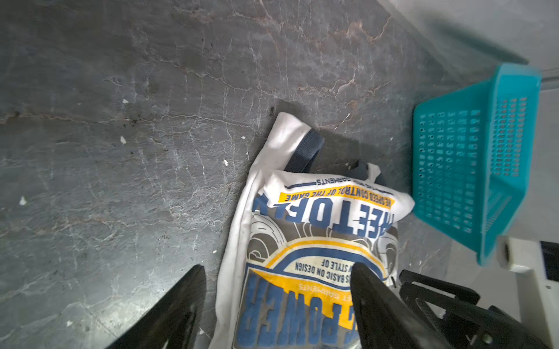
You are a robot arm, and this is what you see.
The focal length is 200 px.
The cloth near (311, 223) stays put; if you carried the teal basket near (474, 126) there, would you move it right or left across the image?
left
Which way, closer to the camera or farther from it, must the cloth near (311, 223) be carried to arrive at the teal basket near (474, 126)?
farther
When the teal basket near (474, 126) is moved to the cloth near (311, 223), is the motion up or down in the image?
down
